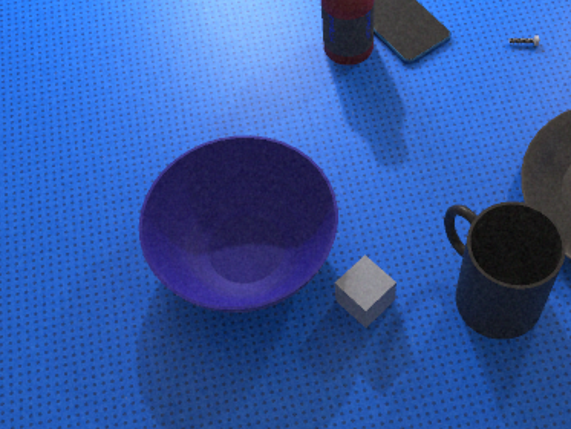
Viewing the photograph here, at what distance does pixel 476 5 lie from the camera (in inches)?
40.79

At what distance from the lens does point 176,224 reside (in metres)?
0.894

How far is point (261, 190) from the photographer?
3.003 ft

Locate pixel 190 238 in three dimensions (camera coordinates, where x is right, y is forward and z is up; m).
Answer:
(-0.094, 0.899, -0.023)

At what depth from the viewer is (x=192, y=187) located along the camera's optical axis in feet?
2.963

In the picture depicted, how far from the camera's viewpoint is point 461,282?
0.809 metres

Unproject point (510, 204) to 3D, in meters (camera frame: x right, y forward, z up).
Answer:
(0.196, 0.774, 0.009)

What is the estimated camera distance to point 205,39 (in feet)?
3.410

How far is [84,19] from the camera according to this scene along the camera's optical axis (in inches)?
42.01

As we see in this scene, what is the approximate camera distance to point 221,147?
0.894 meters

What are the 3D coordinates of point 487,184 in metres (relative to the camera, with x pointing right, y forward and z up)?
(0.208, 0.916, 0.031)

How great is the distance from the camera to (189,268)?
88.0 centimetres
